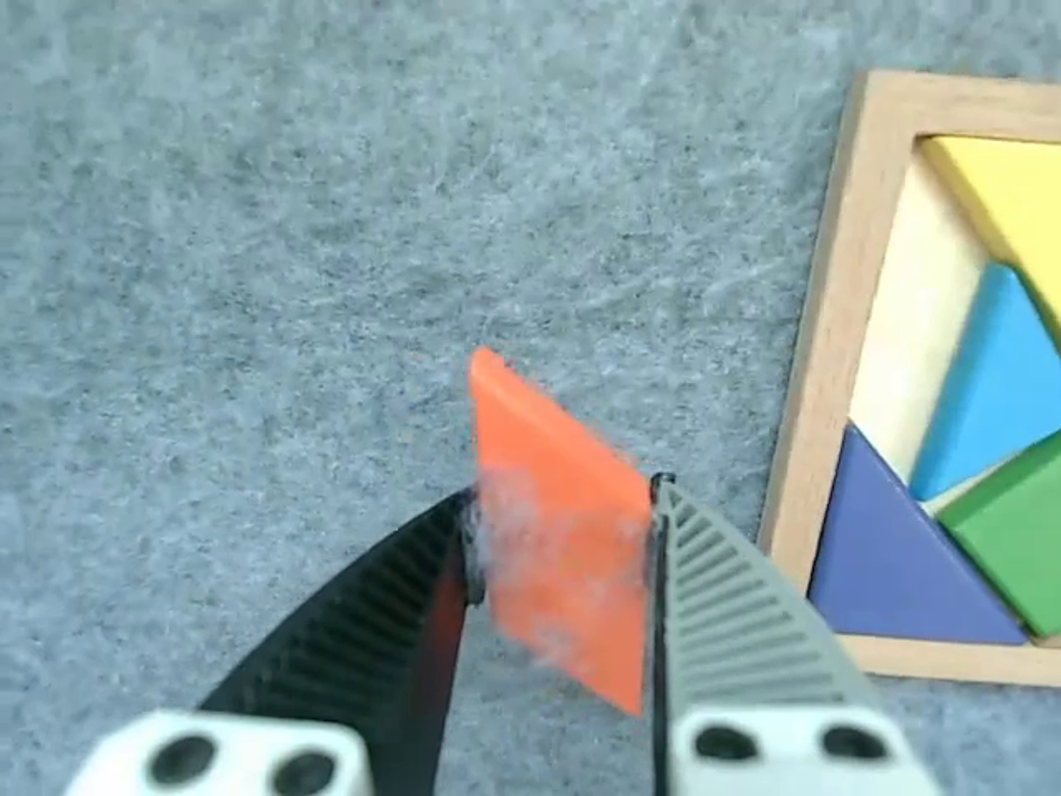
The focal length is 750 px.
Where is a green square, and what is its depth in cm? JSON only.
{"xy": [1003, 521], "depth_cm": 15.2}
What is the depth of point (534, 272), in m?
0.15
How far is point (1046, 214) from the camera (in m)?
0.13
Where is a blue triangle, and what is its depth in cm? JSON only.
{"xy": [1000, 398], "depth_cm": 14.5}
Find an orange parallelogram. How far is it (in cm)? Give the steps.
Pixel: (566, 506)
Opposite edges: (480, 537), (649, 524)
Span in the image = sqrt((649 - 480)^2 + (537 - 524)^2) = 169 px
Physical span ≈ 2.9 cm
Depth = focal length * physical span / span in the image = 750 * 2.9 / 169 = 12.9 cm
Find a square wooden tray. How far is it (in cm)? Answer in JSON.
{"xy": [897, 108], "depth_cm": 13.0}
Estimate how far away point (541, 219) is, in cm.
14.6
